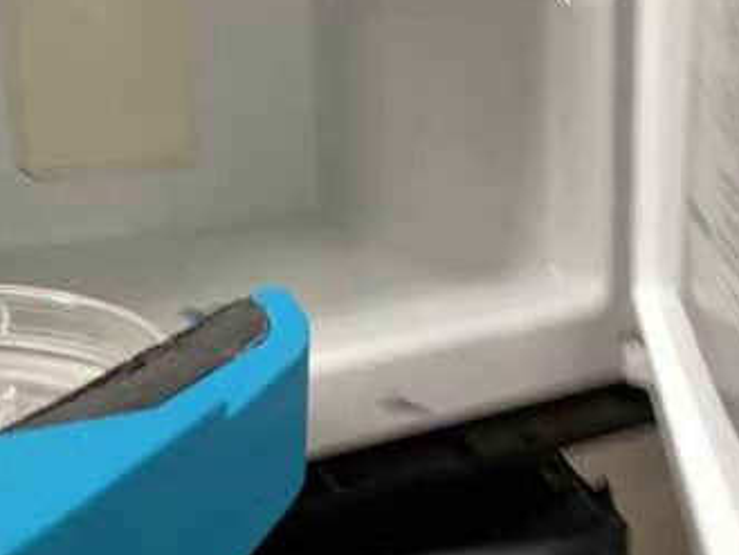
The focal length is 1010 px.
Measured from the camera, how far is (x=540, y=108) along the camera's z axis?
1.431 ft

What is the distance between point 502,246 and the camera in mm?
463

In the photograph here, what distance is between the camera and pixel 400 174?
0.525 meters

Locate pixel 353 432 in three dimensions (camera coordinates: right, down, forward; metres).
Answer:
(-0.006, 0.054, 0.359)

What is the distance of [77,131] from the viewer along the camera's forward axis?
53.1 centimetres

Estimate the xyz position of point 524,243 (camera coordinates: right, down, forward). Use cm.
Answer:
(6.9, -1.5, 45.2)

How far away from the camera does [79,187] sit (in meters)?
0.537

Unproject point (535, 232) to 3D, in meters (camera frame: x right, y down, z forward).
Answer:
(0.073, -0.020, 0.445)

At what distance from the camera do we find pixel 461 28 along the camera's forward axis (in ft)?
1.552

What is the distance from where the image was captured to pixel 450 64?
0.484 m

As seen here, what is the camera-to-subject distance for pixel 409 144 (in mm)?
518

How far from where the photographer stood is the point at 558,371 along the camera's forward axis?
0.403 meters
